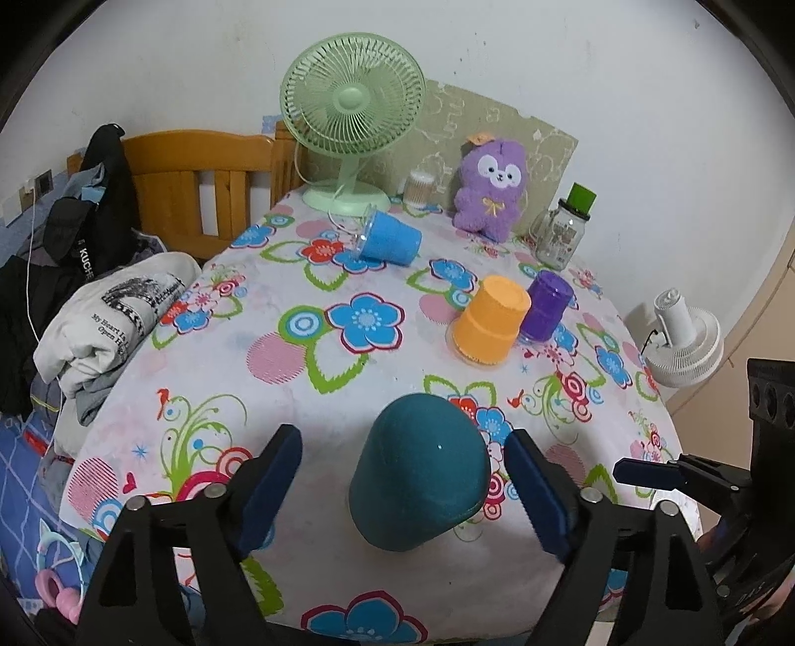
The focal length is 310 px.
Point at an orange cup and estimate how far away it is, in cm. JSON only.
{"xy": [490, 323], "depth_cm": 28.1}
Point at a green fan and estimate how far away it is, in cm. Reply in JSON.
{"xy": [351, 115], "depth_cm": 33.9}
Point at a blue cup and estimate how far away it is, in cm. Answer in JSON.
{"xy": [390, 239], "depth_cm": 37.6}
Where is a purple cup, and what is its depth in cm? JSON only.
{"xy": [547, 308], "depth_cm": 33.6}
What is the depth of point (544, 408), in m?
0.30
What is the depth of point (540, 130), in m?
0.48
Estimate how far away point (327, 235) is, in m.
0.44
